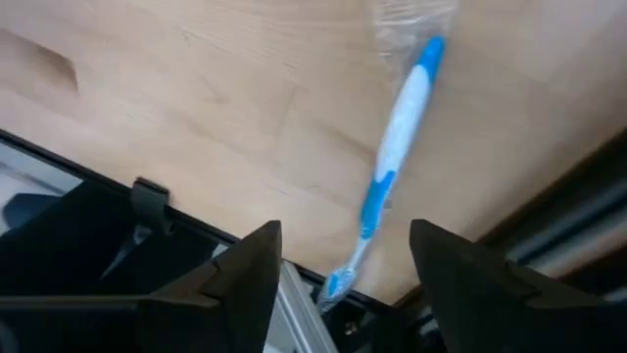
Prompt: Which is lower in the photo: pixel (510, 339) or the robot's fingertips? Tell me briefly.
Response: Pixel (510, 339) is lower in the photo.

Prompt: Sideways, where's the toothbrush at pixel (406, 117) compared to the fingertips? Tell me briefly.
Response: Probably 1.3 inches to the right.

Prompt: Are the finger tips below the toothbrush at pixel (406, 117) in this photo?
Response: Yes.

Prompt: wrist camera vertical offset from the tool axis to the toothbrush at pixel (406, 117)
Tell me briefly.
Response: Offset is 1.2 inches up.

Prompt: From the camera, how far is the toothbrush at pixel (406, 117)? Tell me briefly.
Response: Maybe 5.9 inches.

